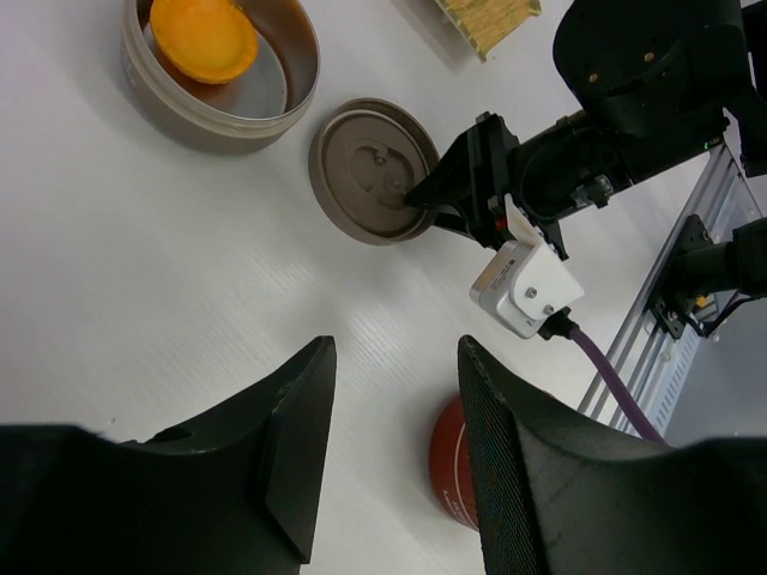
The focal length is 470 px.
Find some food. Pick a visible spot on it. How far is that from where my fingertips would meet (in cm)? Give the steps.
Where the fingertips would meet: at (392, 348), depth ≈ 14.9 cm
Food: at (204, 36), depth ≈ 28.9 cm
Ahead = object depth - fingertip depth = 28.9 - 14.9 = 14.0 cm
Right of the fingertips ≈ -11.7 cm
Down from the fingertips ≈ -17.6 cm
Straight-line distance = √(ahead² + right² + down²) = √(14.0² + (-11.7)² + (-17.6)²) = 25.4 cm
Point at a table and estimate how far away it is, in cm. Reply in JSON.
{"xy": [180, 288], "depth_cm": 29.0}
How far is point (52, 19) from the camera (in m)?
0.271
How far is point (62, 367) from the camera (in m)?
0.252
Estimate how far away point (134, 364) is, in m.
0.271
